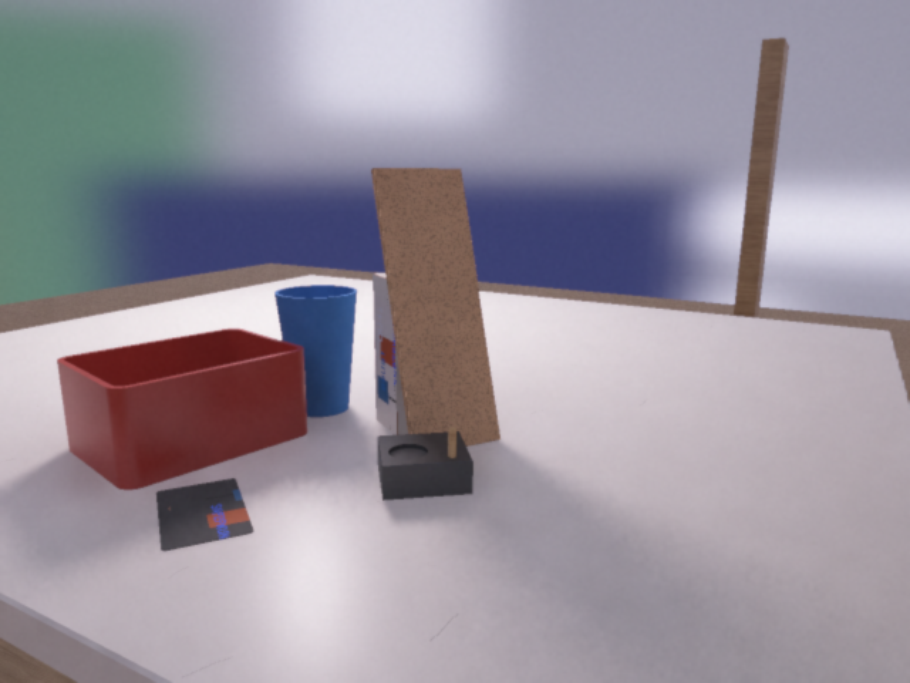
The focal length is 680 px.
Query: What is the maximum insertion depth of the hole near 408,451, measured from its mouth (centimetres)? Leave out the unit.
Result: 0.4
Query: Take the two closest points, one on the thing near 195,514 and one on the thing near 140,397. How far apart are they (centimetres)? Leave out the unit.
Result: 1.5
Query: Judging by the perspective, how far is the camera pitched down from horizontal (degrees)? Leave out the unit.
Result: 14
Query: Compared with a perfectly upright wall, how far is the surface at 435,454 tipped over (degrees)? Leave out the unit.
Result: 89
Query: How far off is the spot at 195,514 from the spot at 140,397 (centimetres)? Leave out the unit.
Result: 9.3
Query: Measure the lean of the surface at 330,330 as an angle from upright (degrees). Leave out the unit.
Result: 6
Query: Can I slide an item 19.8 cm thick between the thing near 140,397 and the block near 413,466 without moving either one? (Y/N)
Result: N
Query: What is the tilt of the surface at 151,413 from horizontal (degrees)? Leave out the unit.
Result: 90
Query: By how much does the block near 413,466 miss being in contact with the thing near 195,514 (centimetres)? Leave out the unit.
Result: 8.7
